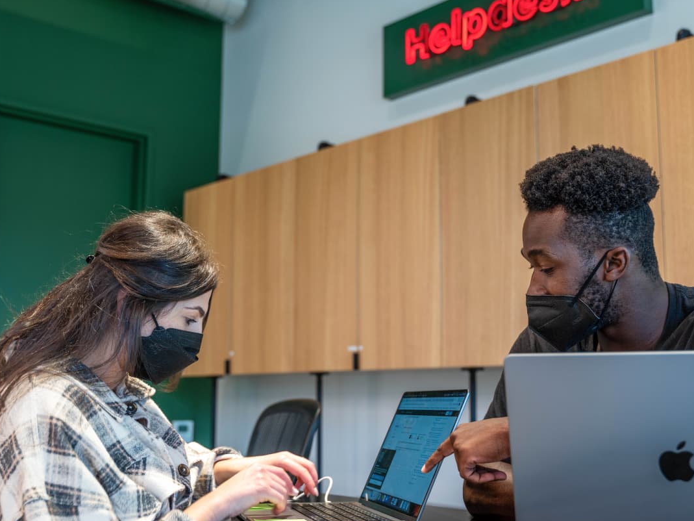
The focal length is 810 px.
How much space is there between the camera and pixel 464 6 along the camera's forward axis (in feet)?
11.6

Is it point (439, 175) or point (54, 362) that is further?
point (439, 175)

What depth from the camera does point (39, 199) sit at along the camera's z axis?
4.35 m

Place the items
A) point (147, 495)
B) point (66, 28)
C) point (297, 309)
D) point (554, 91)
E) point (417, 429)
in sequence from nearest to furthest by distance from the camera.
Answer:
1. point (147, 495)
2. point (417, 429)
3. point (554, 91)
4. point (297, 309)
5. point (66, 28)

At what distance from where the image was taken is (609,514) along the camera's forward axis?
85 cm

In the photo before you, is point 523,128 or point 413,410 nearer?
point 413,410

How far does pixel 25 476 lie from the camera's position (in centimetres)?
105

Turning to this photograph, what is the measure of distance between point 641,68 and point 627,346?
1358 millimetres

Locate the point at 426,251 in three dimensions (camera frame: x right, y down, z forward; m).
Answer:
(0.31, -0.03, 3.12)

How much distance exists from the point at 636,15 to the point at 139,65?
2.86 m

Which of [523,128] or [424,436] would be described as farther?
[523,128]

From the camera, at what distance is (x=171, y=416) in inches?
180

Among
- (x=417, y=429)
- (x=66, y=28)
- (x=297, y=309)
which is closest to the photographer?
(x=417, y=429)

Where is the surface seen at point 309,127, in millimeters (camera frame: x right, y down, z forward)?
(-203, -732, 4460)

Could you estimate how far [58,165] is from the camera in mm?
4411

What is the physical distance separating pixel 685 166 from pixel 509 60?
49.3 inches

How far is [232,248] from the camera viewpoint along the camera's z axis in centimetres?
416

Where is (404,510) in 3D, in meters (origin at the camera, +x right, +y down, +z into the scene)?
(0.09, 0.40, 1.30)

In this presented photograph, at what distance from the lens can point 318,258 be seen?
3.63m

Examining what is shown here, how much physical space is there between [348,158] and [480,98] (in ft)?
2.10

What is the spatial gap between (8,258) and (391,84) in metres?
2.15

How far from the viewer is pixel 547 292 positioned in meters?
1.43

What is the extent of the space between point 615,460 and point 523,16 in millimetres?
2781
